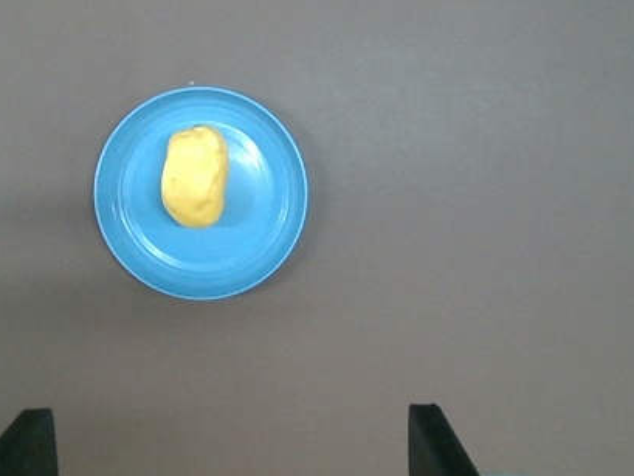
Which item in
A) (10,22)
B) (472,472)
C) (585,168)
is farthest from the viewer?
(585,168)

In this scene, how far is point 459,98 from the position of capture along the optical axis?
0.57m

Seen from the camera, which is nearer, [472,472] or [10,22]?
[472,472]

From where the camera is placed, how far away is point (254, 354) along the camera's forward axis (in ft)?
1.94

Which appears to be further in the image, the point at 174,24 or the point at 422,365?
the point at 422,365

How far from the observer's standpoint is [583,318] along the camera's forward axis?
61.3cm

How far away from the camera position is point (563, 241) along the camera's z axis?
601 mm

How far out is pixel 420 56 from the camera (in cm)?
56.5

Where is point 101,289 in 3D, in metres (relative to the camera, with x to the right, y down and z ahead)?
(-0.209, 0.049, 0.571)

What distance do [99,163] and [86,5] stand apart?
15.1 cm

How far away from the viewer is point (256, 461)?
1.987ft

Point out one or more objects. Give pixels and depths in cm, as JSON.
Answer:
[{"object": "plate", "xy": [272, 213], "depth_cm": 56.7}]

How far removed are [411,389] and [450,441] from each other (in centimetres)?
49.2

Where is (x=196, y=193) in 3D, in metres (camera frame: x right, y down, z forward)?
(-0.105, -0.039, 0.514)

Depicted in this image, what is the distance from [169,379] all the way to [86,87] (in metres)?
0.29

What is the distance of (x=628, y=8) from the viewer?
573 millimetres

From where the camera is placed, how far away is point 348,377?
1.975ft

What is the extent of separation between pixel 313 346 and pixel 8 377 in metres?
0.30
